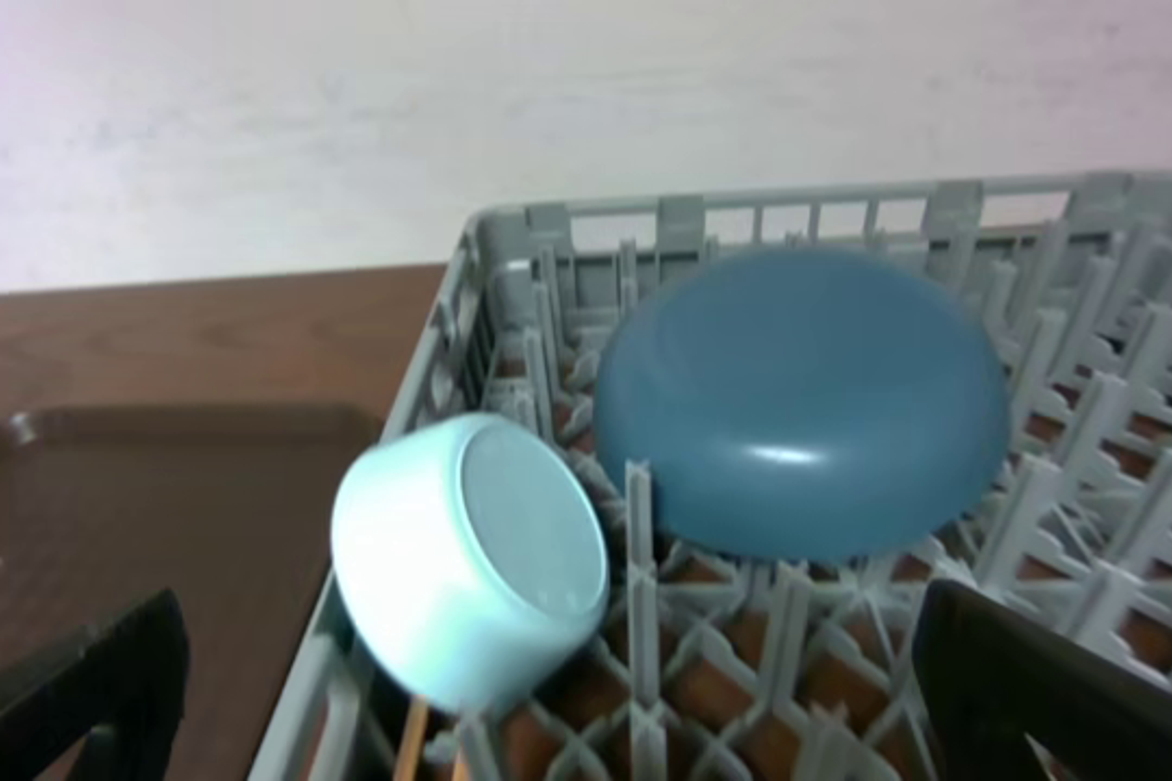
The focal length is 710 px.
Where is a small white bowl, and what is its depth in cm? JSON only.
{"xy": [469, 554], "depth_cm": 23.0}
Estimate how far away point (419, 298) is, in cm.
61.3
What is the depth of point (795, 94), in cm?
56.0
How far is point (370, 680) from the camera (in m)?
0.262
